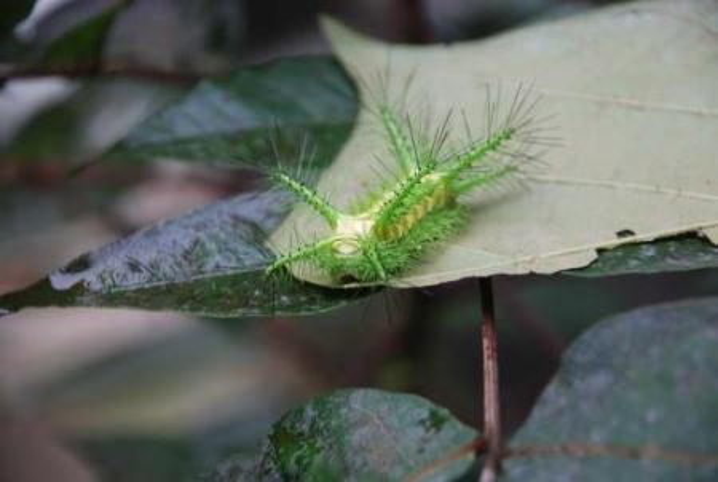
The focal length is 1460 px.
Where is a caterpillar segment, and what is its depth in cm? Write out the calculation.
Position in the image: (401, 205)
Edges: (270, 272), (525, 122)
Span in the image = sqrt((525 - 270)**2 + (272 - 122)**2) = 296 px
True span ~ 3.5 cm
Distance = focal length * true span / span in the image = 1460 * 3.5 / 296 = 17.3 cm
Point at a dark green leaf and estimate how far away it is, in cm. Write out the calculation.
Position in the image: (252, 114)
Edges: (112, 152), (355, 91)
Span in the image = sqrt((355 - 112)**2 + (152 - 91)**2) = 251 px
True span ~ 3.3 cm
Distance = focal length * true span / span in the image = 1460 * 3.3 / 251 = 19.2 cm
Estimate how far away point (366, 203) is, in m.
0.18
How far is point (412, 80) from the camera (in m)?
0.19
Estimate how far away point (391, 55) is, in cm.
19.1
